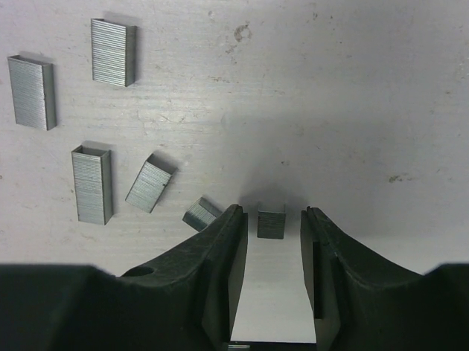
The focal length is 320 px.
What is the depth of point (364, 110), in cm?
13.2
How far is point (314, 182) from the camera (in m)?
0.148
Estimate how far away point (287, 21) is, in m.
0.117
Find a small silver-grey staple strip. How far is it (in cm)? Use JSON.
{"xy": [30, 72], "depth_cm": 11.9}
